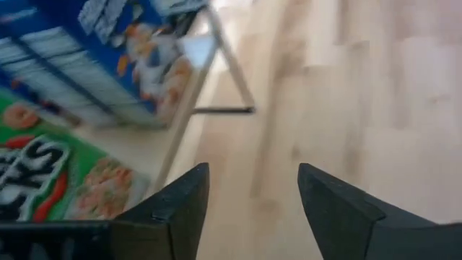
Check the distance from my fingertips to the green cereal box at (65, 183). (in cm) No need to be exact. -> 10 cm
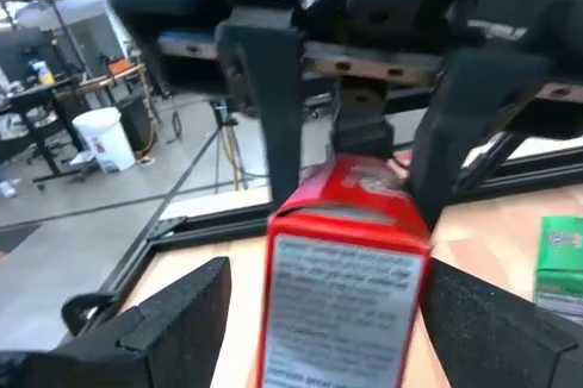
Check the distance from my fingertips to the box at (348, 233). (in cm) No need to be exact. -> 2 cm
